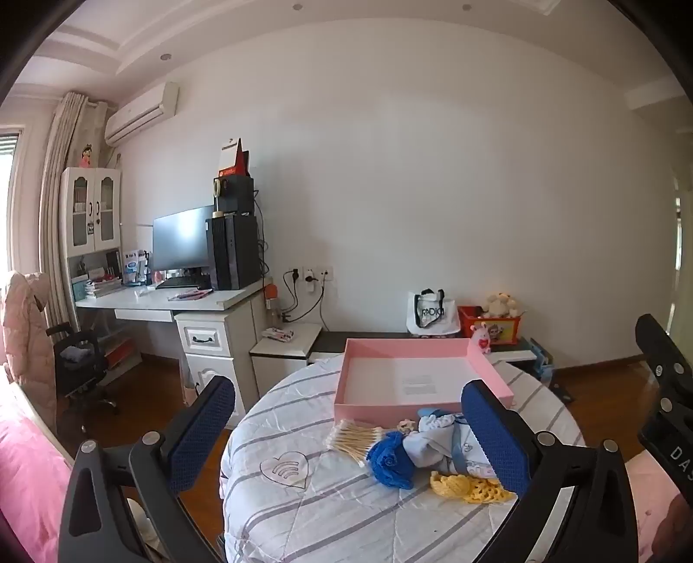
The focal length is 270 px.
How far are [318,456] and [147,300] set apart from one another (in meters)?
1.420

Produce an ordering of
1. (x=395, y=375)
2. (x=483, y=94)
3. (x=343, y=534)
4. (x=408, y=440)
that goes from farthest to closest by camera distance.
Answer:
(x=483, y=94)
(x=395, y=375)
(x=408, y=440)
(x=343, y=534)

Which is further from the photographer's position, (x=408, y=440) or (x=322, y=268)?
(x=322, y=268)

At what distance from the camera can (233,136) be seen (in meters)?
1.364

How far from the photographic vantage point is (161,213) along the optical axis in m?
1.563

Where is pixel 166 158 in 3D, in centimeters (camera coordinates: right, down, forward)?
(-127.9, -104.5, 143.8)

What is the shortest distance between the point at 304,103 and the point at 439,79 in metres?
0.812

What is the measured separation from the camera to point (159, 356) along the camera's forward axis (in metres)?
2.055

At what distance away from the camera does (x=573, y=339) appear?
4.695 ft

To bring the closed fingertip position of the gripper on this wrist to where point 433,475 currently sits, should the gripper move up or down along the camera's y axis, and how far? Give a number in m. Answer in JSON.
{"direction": "down", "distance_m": 0.180}

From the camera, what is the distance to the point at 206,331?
116.3 cm

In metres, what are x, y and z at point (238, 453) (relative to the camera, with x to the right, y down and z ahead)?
(-0.161, 0.228, 0.349)

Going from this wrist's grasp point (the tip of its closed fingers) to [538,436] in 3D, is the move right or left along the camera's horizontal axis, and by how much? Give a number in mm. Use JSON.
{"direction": "right", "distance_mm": 62}

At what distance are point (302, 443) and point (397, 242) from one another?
1.263 m

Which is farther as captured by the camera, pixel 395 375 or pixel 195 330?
pixel 195 330

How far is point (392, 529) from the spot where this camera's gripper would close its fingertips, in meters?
0.247

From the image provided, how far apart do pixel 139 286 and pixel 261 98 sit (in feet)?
5.180

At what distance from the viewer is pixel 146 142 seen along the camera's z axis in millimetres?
1410

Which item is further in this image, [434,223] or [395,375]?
[434,223]

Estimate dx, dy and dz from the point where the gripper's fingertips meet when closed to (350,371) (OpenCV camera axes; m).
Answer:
(0.012, 0.110, 0.442)

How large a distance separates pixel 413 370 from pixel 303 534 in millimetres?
406

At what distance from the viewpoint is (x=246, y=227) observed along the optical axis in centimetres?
129.3

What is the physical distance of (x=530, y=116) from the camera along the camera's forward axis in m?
1.067

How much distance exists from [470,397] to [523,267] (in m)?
1.650

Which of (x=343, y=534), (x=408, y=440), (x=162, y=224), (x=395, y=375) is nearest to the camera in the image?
(x=343, y=534)

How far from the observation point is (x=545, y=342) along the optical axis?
147.7 cm

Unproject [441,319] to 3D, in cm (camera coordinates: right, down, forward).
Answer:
(51.2, 8.5, 138.4)
